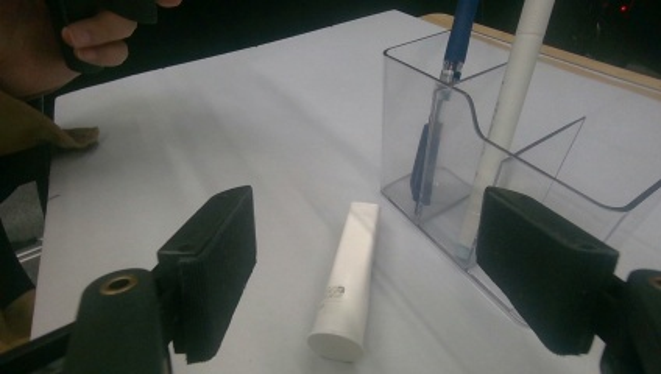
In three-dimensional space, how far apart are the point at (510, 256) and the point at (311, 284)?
The point at (510, 256) and the point at (311, 284) sit about 13.2 cm from each other.

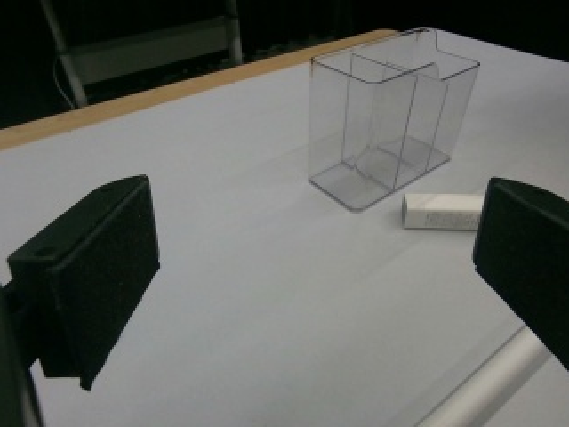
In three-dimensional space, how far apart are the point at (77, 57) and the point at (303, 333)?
The point at (77, 57) and the point at (303, 333) sit about 172.9 cm from each other.

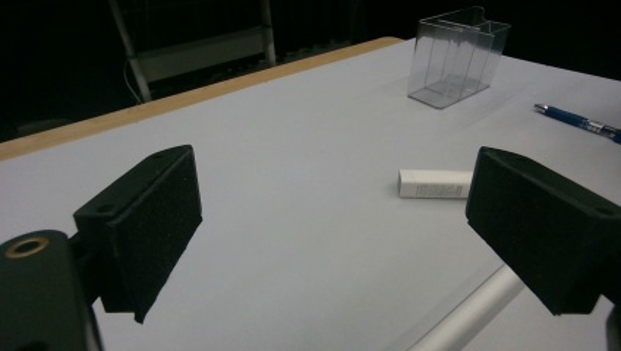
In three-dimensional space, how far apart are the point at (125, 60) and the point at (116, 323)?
The point at (125, 60) and the point at (116, 323) sit about 177.7 cm from each other.

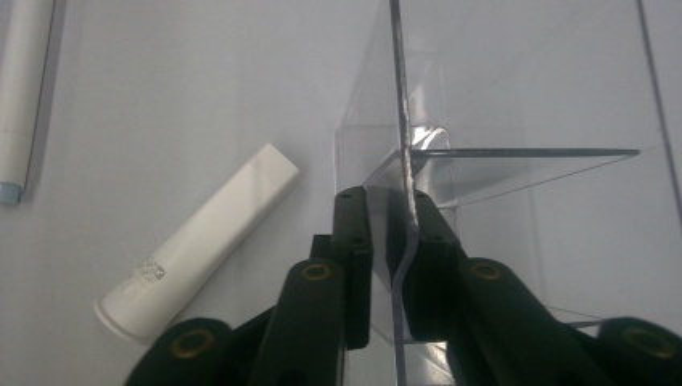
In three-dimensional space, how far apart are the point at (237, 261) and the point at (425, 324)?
The point at (237, 261) and the point at (425, 324) sit about 10.7 cm from each other.

